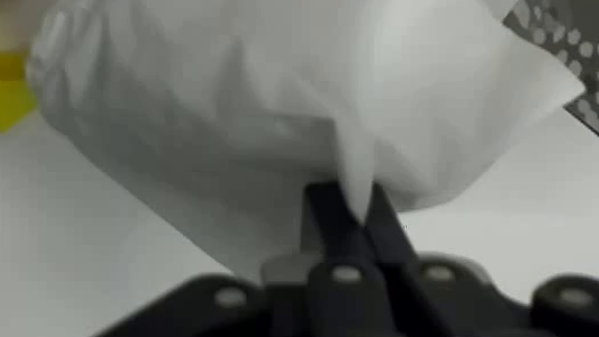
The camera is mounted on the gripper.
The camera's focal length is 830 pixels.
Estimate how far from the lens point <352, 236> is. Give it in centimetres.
14.7cm
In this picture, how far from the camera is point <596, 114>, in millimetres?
265mm
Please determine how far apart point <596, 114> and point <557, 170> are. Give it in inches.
5.8in
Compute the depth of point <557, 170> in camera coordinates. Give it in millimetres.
407mm
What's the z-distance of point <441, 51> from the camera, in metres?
0.167m
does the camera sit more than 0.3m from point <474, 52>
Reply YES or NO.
NO
